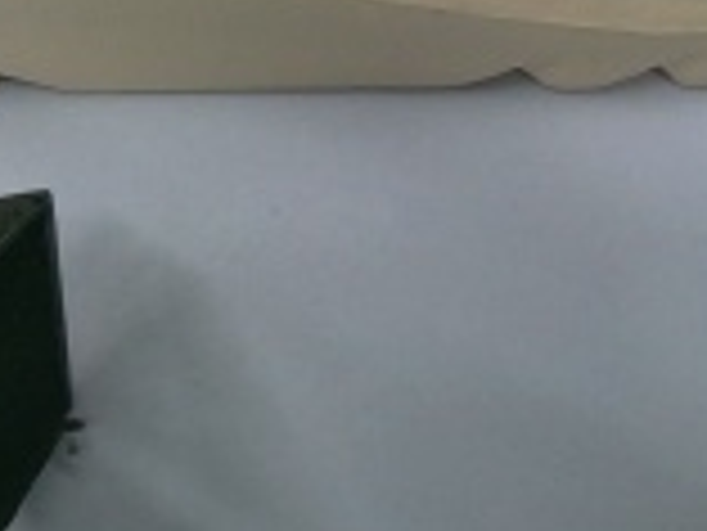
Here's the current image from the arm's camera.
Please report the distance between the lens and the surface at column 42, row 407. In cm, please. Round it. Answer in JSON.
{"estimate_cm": 9}

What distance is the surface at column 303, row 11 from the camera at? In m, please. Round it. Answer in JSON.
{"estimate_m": 0.11}

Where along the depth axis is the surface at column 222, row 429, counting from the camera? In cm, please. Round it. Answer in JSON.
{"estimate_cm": 11}

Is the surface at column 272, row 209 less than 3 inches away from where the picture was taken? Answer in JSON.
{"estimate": false}

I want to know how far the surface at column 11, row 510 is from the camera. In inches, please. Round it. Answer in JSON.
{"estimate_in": 3}

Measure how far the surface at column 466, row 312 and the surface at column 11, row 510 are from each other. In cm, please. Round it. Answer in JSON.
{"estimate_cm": 5}

